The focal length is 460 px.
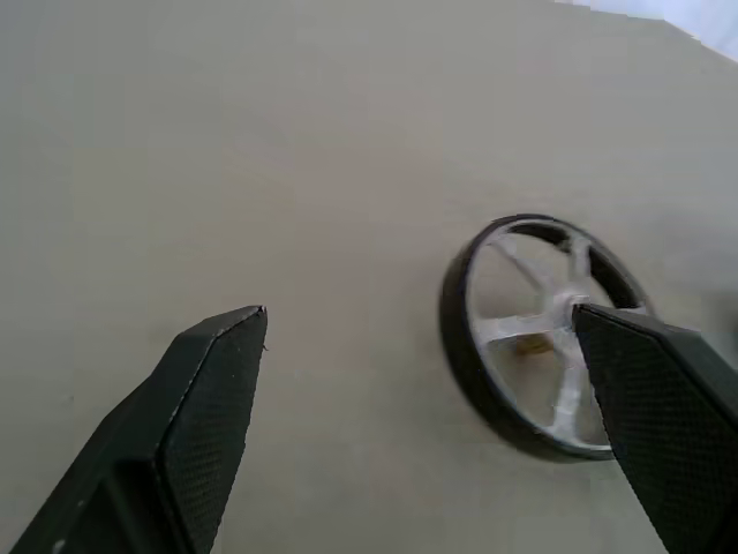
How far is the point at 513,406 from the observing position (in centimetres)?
13.9

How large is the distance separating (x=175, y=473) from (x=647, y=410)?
73 millimetres

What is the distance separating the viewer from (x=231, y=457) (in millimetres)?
79

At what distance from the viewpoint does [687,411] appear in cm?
6.5

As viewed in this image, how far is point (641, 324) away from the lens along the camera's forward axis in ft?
0.258

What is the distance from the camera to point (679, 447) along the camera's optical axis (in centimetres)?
6.7

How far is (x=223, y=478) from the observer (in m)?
0.075

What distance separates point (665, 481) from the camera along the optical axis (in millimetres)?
69

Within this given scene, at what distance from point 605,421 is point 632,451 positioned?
12 millimetres

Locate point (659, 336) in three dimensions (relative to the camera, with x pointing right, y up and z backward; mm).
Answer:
(47, -10, -73)

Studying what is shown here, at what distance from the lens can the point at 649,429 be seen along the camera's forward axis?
0.074 m

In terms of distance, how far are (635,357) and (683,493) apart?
2.1cm

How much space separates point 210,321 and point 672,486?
0.268 feet

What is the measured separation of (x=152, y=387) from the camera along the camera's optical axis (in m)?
0.065

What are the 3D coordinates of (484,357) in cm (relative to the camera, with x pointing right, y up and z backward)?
(3.7, -2.6, -14.5)

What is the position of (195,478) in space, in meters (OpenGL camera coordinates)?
(-0.025, -0.029, -0.065)
